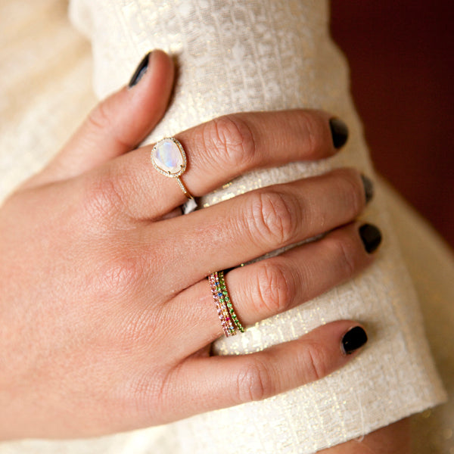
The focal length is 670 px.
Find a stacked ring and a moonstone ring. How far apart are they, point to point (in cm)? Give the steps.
Stacked ring: at (224, 305), depth ≈ 19.4 cm
Moonstone ring: at (170, 160), depth ≈ 19.4 cm
Offset in the image plane ≈ 4.5 cm
Depth offset = 19.4 − 19.4 = 0.0 cm
Straight-line distance = √(offset in the image plane² + depth offset²) = √(4.5² + 0.0²) = 4.5 cm
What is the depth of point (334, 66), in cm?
22.7
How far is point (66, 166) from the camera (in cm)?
22.2
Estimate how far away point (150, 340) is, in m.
0.197
